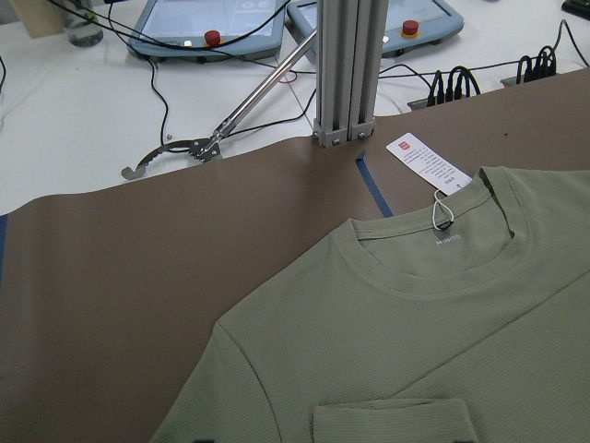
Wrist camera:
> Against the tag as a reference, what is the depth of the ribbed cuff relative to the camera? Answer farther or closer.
closer
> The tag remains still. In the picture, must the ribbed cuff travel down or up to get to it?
up
